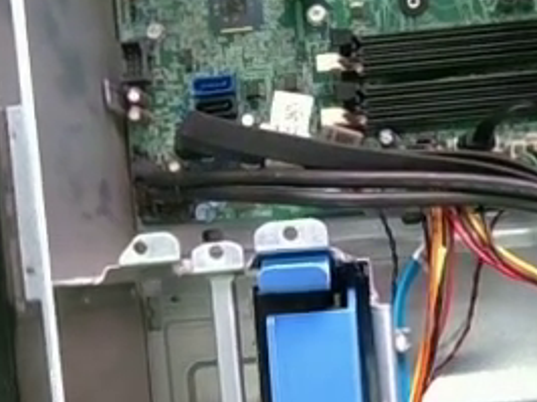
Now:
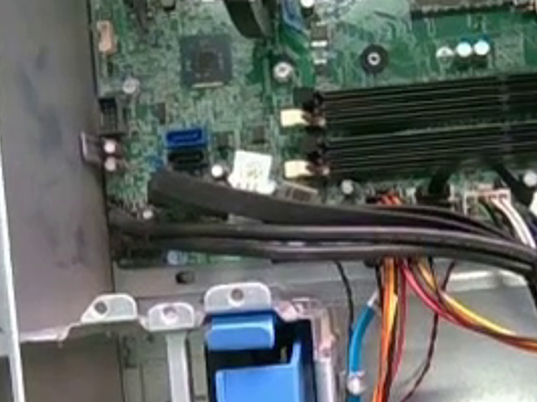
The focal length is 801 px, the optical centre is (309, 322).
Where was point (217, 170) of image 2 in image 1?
[247, 120]
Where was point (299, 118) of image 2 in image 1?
[336, 63]
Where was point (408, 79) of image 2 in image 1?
[450, 23]
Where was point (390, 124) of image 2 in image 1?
[432, 70]
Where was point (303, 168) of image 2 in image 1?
[340, 117]
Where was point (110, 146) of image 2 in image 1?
[134, 94]
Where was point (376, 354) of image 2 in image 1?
[422, 310]
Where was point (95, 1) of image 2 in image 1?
out of view
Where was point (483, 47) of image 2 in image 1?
out of view
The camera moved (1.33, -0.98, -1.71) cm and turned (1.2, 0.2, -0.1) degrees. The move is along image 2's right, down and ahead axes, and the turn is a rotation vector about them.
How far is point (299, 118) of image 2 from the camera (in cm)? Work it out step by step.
Same point in image 1: (336, 63)
Lens distortion: small
With the camera's turn undone = (336, 63) rotated by (-1.2, -0.2, 0.1) degrees = (333, 81)
Shift in y = 81 − 118 = -37 px
Pixels from centre = 81 − 322 = -241 px
Depth = (focal length × move down − pixels from centre × move ahead) / shift = (801 × (-0.98) − (-241) × (-1.71)) / (-37) = (-784.98 − 412.11) / (-37) = -1197.09 / (-37) = 32.4 cm
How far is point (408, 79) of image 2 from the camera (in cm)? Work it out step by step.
Same point in image 1: (450, 23)
Lens distortion: small
With the camera's turn undone = (450, 23) rotated by (-1.2, -0.2, 0.1) degrees = (447, 42)
Shift in x = 447 − 408 = 39 px
Pixels from centre = 447 − 309 = 138 px
Depth = (focal length × move right − pixels from centre × move ahead) / shift = (801 × 1.33 − 138 × (-1.71)) / 39 = (1065.33 − (-235.98)) / 39 = 1301.31 / 39 = 33.4 cm
